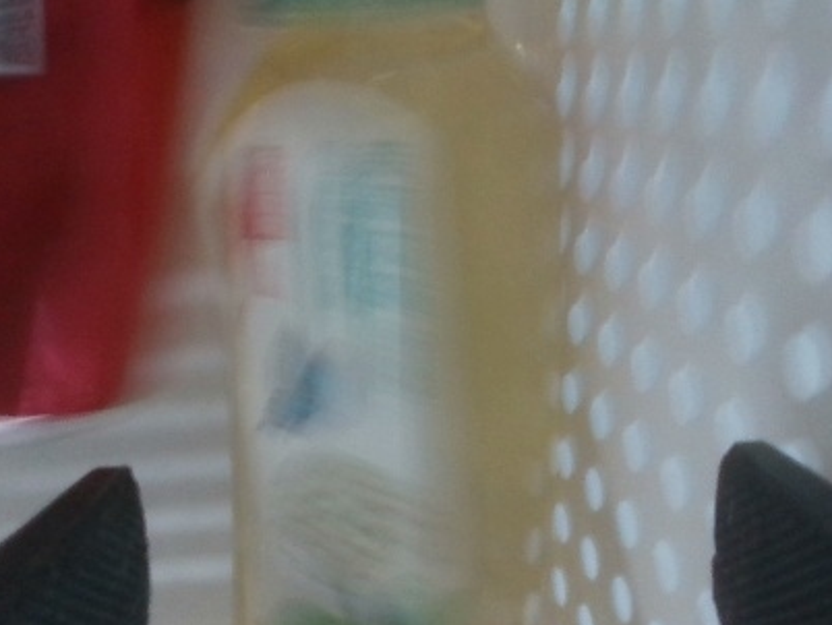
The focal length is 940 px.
How far in front of the end effector tip, along its axis, is the bottle seen at [379, 189] (centimetres)? Just the number. 8.7
Which way and how far, horizontally and vertically, to line the fingers up with the bottle seen at [379, 189] (centimetres)? Just the number. Positive means right and up. -0.9, 2.2
